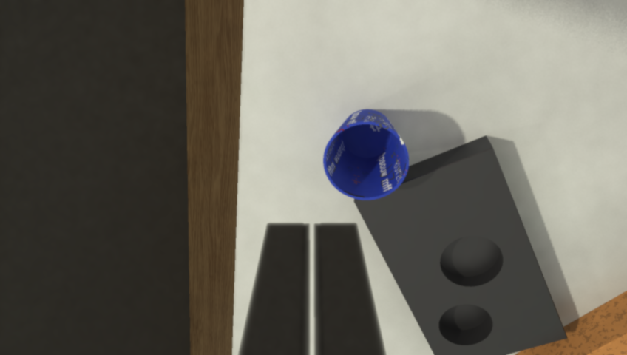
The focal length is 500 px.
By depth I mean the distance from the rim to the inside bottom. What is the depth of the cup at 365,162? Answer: Around 0.041 metres.
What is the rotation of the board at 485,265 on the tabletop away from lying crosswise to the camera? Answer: Around 63 degrees.
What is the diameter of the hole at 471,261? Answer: Around 0.038 metres.
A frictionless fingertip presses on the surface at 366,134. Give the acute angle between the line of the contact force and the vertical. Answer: Around 0 degrees.
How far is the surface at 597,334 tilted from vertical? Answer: Around 0 degrees.
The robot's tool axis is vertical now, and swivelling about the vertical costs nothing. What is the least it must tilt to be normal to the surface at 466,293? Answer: Around 0 degrees.
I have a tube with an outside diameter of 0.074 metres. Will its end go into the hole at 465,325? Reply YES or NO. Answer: NO.
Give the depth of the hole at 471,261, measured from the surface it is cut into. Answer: Around 0.011 metres.
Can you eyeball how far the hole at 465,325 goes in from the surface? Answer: Around 0.015 metres.
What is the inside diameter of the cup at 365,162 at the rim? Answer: Around 0.043 metres.
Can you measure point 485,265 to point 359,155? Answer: Around 0.110 metres.
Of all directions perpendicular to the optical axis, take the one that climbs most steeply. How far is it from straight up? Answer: Around 64 degrees.
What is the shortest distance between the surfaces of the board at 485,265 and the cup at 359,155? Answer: Around 0.011 metres.
